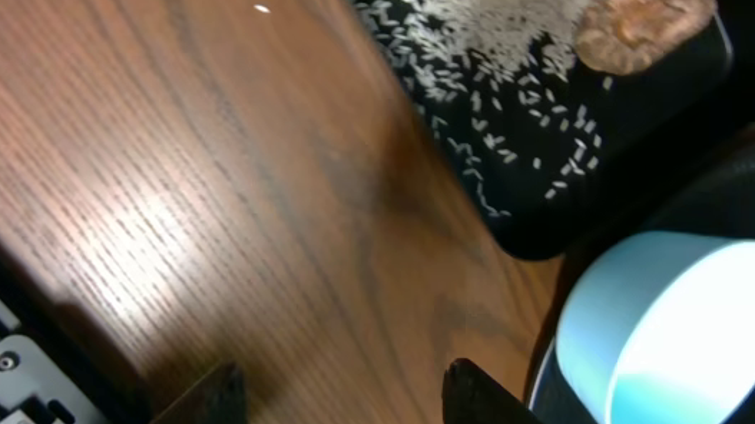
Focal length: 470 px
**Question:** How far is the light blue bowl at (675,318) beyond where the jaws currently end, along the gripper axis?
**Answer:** 14.4 cm ahead.

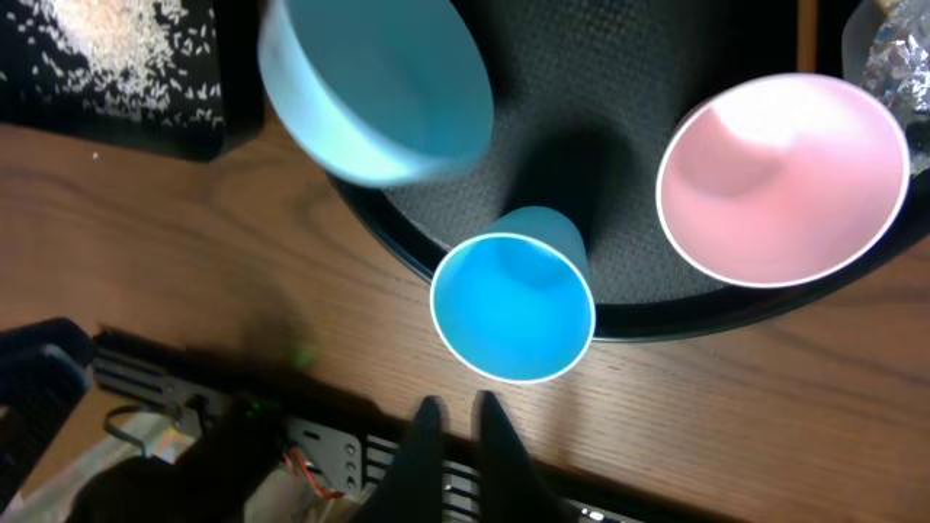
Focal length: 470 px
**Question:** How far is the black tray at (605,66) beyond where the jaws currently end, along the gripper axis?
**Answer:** 19.1 cm ahead.

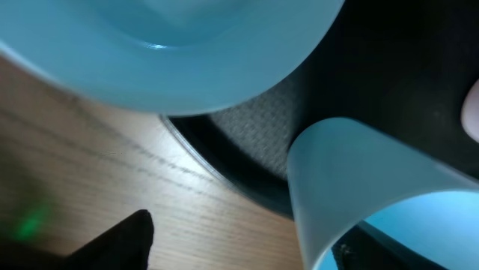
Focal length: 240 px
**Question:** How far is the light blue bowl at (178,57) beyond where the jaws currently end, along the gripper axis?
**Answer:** 3.5 cm ahead.

